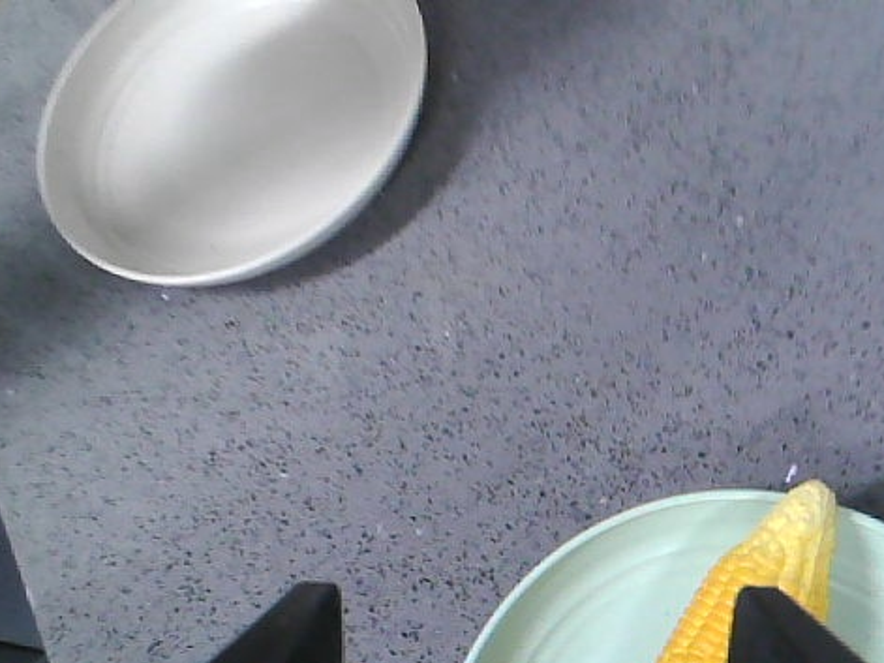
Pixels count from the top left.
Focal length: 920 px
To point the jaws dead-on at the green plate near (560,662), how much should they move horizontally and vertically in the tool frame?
8 mm right; 119 mm down

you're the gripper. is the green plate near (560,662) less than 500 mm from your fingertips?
yes

